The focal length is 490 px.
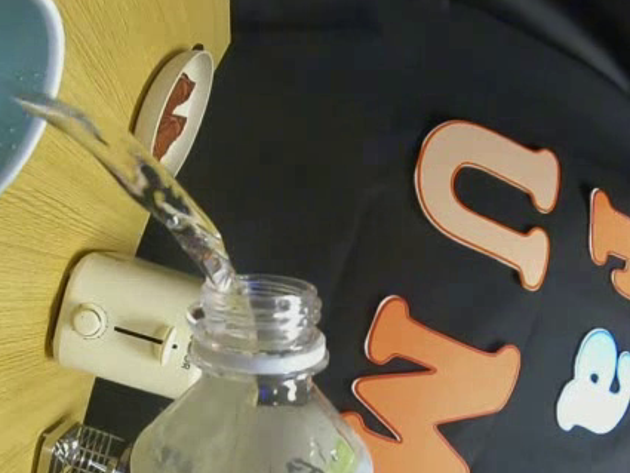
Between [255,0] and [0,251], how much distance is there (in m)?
0.78

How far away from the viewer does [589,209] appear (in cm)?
91.3

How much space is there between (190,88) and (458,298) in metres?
0.56

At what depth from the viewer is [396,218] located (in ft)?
2.62

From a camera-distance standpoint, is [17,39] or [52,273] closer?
[17,39]

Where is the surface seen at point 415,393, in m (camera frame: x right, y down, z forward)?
(0.171, 0.285, 0.746)

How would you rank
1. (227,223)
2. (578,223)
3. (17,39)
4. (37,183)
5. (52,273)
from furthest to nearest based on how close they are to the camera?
(578,223) > (227,223) > (52,273) > (37,183) > (17,39)

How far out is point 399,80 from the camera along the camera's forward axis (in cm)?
86.3

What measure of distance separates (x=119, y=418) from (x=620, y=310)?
1.00 meters

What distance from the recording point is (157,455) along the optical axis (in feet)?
0.28

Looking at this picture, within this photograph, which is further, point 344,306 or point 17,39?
point 344,306

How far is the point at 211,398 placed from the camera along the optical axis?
9.1cm

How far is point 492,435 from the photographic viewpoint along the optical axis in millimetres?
766

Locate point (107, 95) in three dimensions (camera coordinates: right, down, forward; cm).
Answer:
(-18.4, -16.4, 41.5)

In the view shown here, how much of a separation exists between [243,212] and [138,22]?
393 millimetres

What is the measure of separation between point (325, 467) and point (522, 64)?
111.1cm

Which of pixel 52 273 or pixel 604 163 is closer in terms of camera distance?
pixel 52 273

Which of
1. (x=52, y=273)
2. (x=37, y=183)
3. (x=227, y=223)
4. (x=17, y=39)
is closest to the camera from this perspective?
(x=17, y=39)

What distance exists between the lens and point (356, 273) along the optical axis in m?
0.76

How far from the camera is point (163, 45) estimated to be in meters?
0.51

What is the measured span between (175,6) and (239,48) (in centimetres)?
32.2

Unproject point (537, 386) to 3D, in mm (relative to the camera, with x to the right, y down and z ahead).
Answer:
(426, 289, 805)

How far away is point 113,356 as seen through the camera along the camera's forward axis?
403mm
